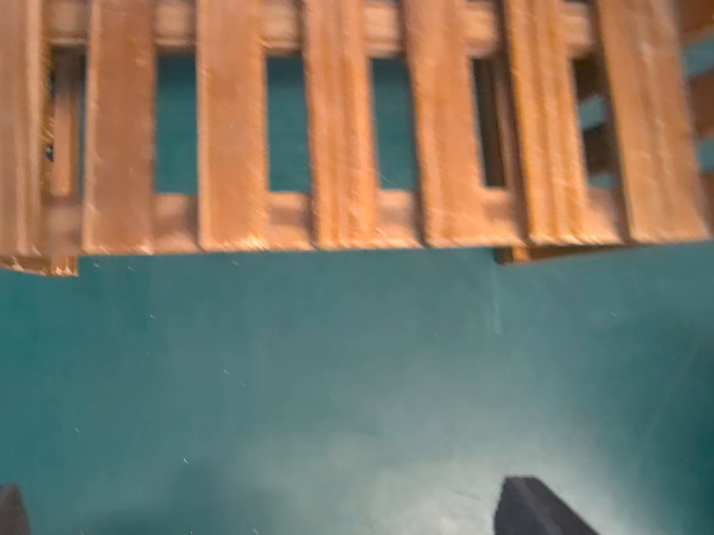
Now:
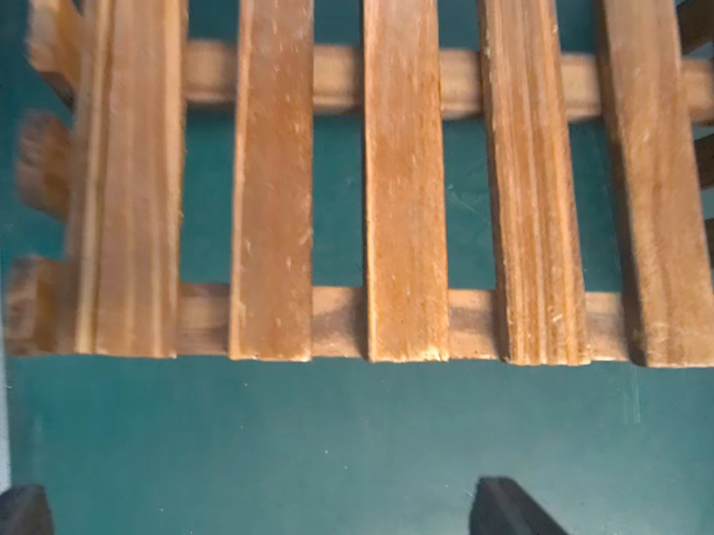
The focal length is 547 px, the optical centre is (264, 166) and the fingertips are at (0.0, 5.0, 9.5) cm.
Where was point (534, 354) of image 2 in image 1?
[335, 238]
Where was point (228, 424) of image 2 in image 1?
[133, 351]
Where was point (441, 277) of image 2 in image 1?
[262, 181]
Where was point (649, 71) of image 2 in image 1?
[434, 9]
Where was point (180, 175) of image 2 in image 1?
[41, 105]
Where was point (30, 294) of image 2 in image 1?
out of view
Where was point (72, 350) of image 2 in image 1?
out of view
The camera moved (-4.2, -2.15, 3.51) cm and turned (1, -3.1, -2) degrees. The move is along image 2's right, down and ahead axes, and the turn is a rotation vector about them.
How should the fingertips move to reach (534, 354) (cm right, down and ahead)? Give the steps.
In image 1: (335, 238)
Lens distortion: small
Without the rotation = (335, 238) rotated by (-1, 3.1, 2) degrees = (363, 251)
Parallax in x = 363 - 534 = -171 px
Pixels from centre = 363 - 264 = 99 px
Depth = (focal length * move right - pixels from centre * move ahead) / parallax = (547 * (-4.2) - 99 * 3.51) / (-171) = (-2297.4 - 347.49) / (-171) = -2644.89 / (-171) = 15.5 cm
Right of the camera: about 7.7 cm
Down from the camera: about 5.0 cm
From the fingertips = (right, down, depth) - fingertips = (7.7, 5.0, 15.5) - (0.0, 5.0, 9.5) = (7.7, 0.0, 6.0) cm
Between the fingers? no
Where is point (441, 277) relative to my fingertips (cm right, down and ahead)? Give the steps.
In image 1: (262, 181)
Lens distortion: small
Without the rotation = (262, 181) rotated by (-1, 3.1, 2) degrees = (291, 191)
Parallax in x = 291 - 441 = -150 px
Pixels from centre = 291 - 264 = 27 px
Depth = (focal length * move right - pixels from centre * move ahead) / parallax = (547 * (-4.2) - 27 * 3.51) / (-150) = (-2297.4 - 94.77) / (-150) = -2392.17 / (-150) = 15.9 cm
Right of the camera: about 5.2 cm
Down from the camera: about 3.0 cm
From the fingertips = (right, down, depth) - fingertips = (5.2, 3.0, 15.9) - (0.0, 5.0, 9.5) = (5.2, -2.0, 6.4) cm
Between the fingers? no
